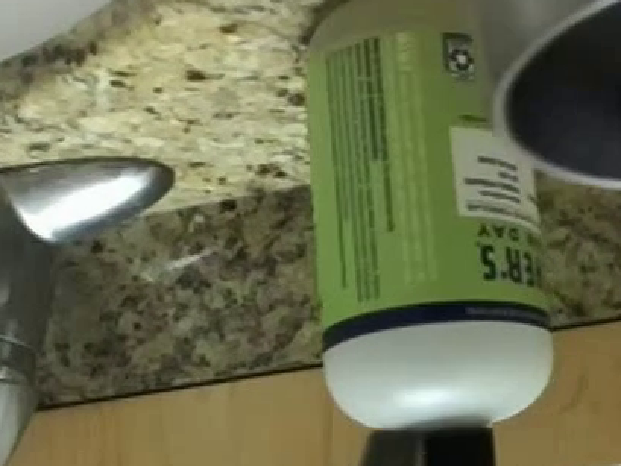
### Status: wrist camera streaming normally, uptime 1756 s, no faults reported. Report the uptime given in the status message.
The reported uptime is 1756 s.

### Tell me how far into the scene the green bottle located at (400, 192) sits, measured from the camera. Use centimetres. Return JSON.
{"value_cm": 31.4}

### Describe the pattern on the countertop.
Speckled, in beige, brown and dark tones

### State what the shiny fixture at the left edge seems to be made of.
Polished metal, possibly chrome

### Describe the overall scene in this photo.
The view is upside down, showing a bottle with a green label on a speckled stone countertop. A shiny metallic fixture that looks like part of a faucet is at the left, and a rounded metallic object with a dark opening is at the upper right. A light wood surface runs along the bottom of the image.

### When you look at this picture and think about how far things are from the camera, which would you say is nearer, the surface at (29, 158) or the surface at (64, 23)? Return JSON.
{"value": "surface at (64, 23)"}

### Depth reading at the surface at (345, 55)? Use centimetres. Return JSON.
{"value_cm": 33.3}

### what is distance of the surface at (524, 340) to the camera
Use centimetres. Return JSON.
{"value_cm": 31.1}

